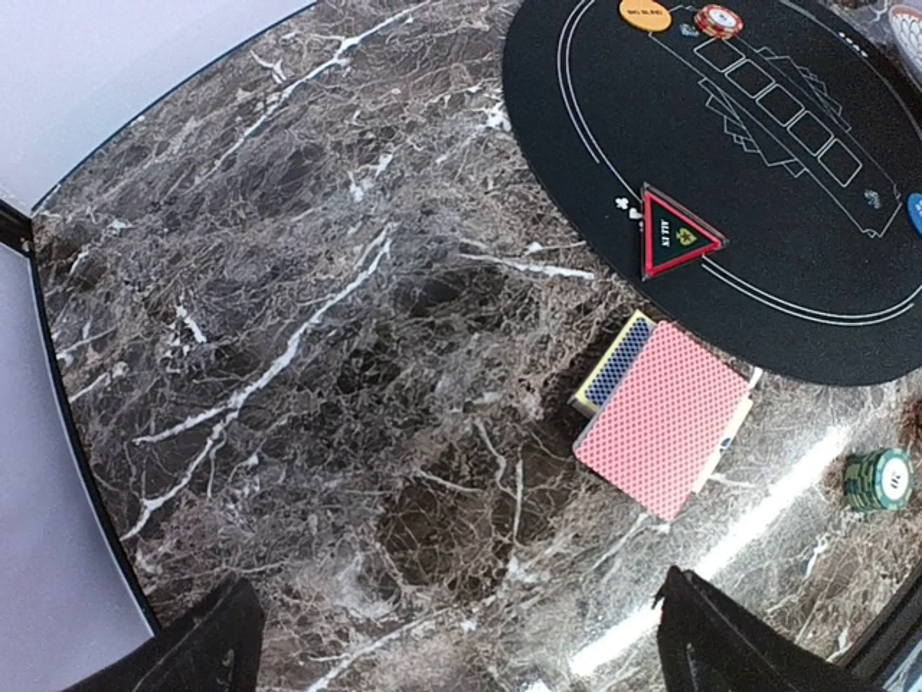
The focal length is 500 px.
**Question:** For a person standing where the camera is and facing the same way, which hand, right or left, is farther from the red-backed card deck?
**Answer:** left

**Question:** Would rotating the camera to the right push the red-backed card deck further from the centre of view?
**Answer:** no

